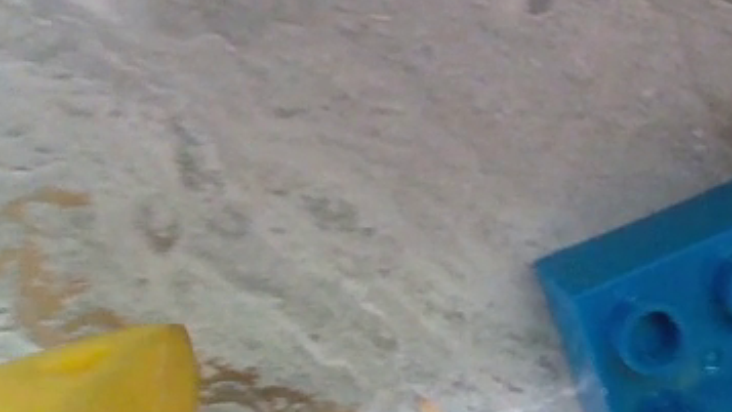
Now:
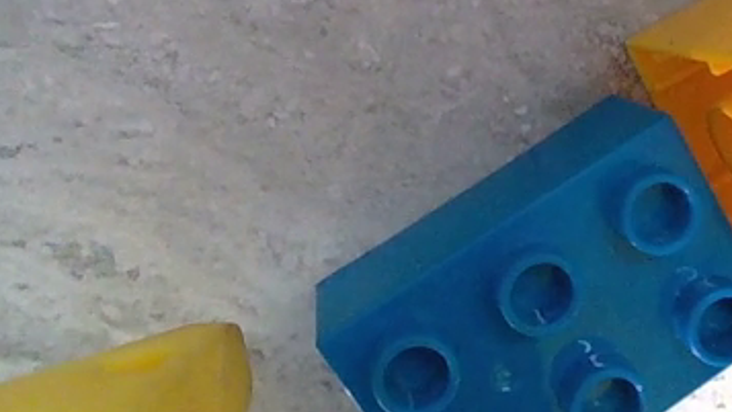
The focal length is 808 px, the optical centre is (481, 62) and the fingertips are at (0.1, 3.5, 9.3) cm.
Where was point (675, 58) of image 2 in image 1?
out of view
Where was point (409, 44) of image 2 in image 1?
[616, 64]
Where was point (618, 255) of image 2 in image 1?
out of view
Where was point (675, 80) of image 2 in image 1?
out of view
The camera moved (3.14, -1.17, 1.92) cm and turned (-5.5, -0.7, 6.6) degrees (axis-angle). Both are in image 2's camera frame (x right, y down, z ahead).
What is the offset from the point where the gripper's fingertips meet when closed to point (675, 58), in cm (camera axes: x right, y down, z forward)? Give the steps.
Match in image 1: out of view, so can't triangulate
Estimated depth ≈ 10.0 cm
Right of the camera = (x - centre x) * depth / focal length = (675 - 481) * 10.0 / 808 = 2.4 cm
Down from the camera = (y - centre y) * depth / focal length = (58 - 62) * 10.0 / 808 = 0.0 cm
Offset = (right, down, depth) - fingertips = (2.4, 0.0, 10.0) - (0.1, 3.5, 9.3) = (2.3, -3.5, 0.7) cm
Between the fingers? no
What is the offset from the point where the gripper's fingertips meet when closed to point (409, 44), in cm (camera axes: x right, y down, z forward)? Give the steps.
Match in image 1: (616, 64)
Lens distortion: small
With the camera's turn undone = (616, 64) rotated by (5.5, 0.7, -6.6) degrees = (622, -30)
Disparity in x = 622 - 409 = 213 px
Pixels from centre = 622 - 481 = 141 px
Depth = (focal length * move right - pixels from centre * move ahead) / disparity = (808 * 3.14 - 141 * 1.92) / 213 = (2537.12 - 270.72) / 213 = 2266.4 / 213 = 10.6 cm
Right of the camera = (x - centre x) * depth / focal length = (409 - 481) * 10.6 / 808 = -0.9 cm
Down from the camera = (y - centre y) * depth / focal length = (44 - 62) * 10.6 / 808 = -0.2 cm
Offset = (right, down, depth) - fingertips = (-0.9, -0.2, 10.6) - (0.1, 3.5, 9.3) = (-1.0, -3.7, 1.3) cm
Between the fingers? no
